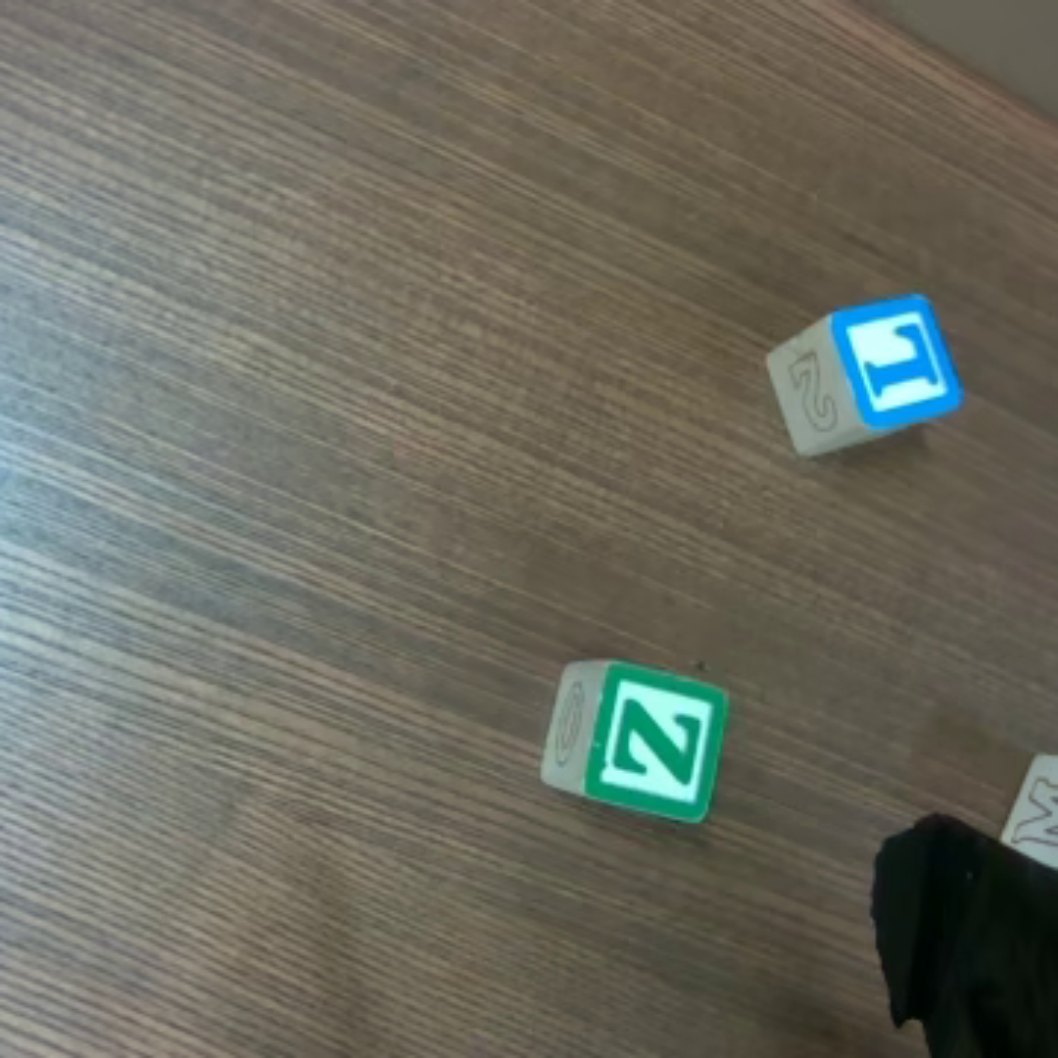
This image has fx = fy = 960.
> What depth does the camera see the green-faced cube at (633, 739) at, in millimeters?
208 millimeters
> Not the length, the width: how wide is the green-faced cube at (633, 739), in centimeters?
3.8 centimeters
